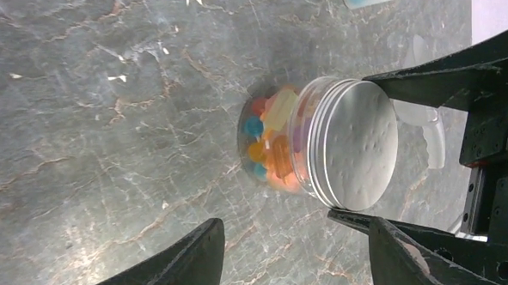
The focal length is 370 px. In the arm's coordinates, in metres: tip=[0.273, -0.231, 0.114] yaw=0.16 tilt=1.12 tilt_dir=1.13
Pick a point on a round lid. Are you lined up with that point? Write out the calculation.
Round lid: at (356, 153)
Where the gripper would land if it went straight down: (159, 207)
Offset right in the image ≈ 0.085 m
Offset up in the image ≈ 0.031 m
Image right, in the arm's axes = (cos(yaw), sin(yaw)) = (cos(0.16), sin(0.16)) = (0.987, 0.159)
Image up, in the arm's axes = (-sin(yaw), cos(yaw)) = (-0.159, 0.987)
Move = offset right × image right + offset up × image up = 0.085 × (0.987, 0.159) + 0.031 × (-0.159, 0.987) = (0.079, 0.044) m
New position = tip + move = (0.273, -0.231) + (0.079, 0.044) = (0.352, -0.187) m
Length of the move = √(0.079² + 0.044²) = 0.090 m
Lined up (within 0.02 m)? 0.090 ≥ 0.02, so no
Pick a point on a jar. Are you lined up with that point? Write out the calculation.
Jar: at (317, 140)
Where the gripper would land if it went straight down: (159, 207)
Offset right in the image ≈ 0.057 m
Offset up in the image ≈ 0.038 m
Image right, in the arm's axes = (cos(yaw), sin(yaw)) = (cos(0.16), sin(0.16)) = (0.987, 0.159)
Image up, in the arm's axes = (-sin(yaw), cos(yaw)) = (-0.159, 0.987)
Move = offset right × image right + offset up × image up = 0.057 × (0.987, 0.159) + 0.038 × (-0.159, 0.987) = (0.050, 0.047) m
New position = tip + move = (0.273, -0.231) + (0.050, 0.047) = (0.323, -0.184) m
Length of the move = √(0.050² + 0.047²) = 0.069 m
Lined up (within 0.02 m)? 0.069 ≥ 0.02, so no
